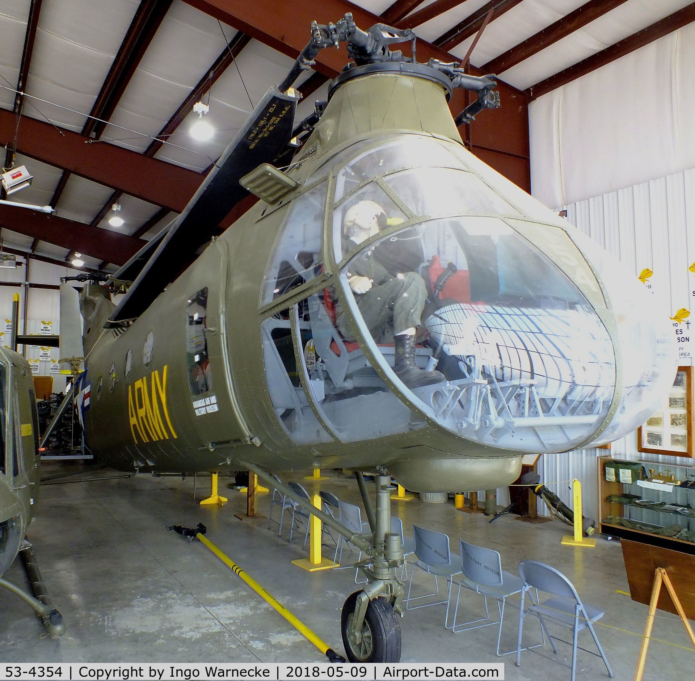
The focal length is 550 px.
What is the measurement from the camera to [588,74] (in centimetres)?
923

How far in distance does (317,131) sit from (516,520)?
25.6 ft

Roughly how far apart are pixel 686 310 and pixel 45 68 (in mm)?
11976

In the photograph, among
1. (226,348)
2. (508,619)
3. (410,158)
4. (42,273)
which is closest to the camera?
(410,158)

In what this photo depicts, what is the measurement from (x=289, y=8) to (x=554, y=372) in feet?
23.6

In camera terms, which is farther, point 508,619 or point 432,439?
point 508,619

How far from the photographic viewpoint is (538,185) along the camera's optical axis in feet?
33.0

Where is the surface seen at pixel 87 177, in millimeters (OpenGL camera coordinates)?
(-6192, 3875, -13195)

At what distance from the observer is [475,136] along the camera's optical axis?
9406mm

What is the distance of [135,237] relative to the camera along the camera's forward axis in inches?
823

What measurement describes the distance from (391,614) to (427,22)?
823cm

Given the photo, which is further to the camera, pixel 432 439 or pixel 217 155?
pixel 217 155

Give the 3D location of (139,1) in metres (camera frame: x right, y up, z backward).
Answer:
(-3.17, 5.17, -8.44)

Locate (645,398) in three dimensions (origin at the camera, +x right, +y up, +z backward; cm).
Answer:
(148, -29, -275)

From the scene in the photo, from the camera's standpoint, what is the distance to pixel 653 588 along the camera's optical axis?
3645mm

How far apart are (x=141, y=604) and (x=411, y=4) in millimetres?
8227

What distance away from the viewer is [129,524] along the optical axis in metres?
8.83

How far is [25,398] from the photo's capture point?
555 cm

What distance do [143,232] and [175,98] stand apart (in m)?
10.4

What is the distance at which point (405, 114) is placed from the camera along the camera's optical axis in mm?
3688

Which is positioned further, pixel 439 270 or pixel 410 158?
pixel 410 158

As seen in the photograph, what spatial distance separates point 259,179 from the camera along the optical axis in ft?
11.6

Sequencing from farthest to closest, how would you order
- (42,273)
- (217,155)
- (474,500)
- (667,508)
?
(42,273)
(217,155)
(474,500)
(667,508)
